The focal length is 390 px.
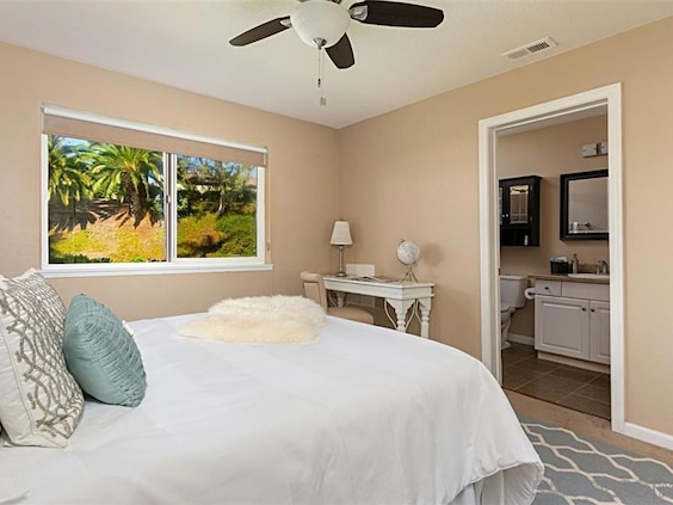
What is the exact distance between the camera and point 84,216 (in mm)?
2907

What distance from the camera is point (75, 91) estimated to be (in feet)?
8.85

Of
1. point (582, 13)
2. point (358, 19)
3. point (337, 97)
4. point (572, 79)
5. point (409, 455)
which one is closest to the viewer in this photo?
point (409, 455)

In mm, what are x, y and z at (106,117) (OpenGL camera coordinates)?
(-1688, 990, -2856)

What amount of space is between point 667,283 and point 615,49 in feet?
4.71

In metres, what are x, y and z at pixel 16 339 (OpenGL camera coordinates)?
(-0.76, -0.21, -0.91)

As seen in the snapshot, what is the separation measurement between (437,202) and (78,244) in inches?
112

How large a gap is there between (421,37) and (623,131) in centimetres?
134

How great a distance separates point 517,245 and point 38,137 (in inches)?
180

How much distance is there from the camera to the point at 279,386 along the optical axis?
4.05 feet

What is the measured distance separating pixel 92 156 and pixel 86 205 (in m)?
0.37

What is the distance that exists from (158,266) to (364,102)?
2262 millimetres

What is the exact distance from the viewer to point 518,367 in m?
3.76

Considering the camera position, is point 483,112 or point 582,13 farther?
point 483,112

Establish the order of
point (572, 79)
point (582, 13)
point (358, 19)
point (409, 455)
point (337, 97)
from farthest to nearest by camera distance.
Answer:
point (337, 97) → point (572, 79) → point (582, 13) → point (358, 19) → point (409, 455)

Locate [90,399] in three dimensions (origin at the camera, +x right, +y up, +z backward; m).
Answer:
(-0.71, -0.42, -1.12)

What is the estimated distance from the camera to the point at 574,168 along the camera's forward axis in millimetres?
4173

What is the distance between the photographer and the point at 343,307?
3.87m

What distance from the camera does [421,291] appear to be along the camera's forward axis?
329cm

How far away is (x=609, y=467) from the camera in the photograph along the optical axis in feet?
6.62

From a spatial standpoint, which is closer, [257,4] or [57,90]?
[257,4]

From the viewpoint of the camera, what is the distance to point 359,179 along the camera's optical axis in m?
4.11

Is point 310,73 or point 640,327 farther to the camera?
point 310,73
